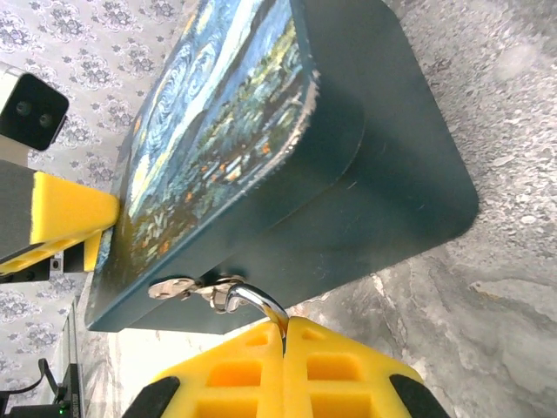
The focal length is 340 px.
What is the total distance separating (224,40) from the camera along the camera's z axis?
0.375 feet

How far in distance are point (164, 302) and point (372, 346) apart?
85mm

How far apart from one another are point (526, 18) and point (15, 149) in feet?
0.889

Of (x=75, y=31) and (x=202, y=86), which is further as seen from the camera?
(x=75, y=31)

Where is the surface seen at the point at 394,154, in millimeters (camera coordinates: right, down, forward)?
(27, -13, 78)

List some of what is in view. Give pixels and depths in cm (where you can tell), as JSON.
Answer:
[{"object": "small metal clasp", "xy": [172, 287], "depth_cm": 11.7}, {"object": "silvery curved metal padlock shackle", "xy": [252, 300]}, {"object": "box", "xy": [348, 157], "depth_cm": 7.0}]

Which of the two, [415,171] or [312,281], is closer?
[415,171]

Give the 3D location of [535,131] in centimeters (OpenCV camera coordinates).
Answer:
(7.6, -2.3, 10.0)

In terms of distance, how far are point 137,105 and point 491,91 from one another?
68.9 cm

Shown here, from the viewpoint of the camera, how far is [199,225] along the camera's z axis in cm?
8.8

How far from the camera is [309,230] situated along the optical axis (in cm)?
9.6

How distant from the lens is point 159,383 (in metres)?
0.062

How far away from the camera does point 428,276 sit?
11.4 centimetres

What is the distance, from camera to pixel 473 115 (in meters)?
0.117

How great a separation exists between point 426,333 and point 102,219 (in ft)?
0.519

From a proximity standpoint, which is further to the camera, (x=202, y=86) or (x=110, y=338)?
(x=110, y=338)

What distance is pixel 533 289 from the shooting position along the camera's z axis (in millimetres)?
90

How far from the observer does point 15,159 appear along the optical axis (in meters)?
0.215
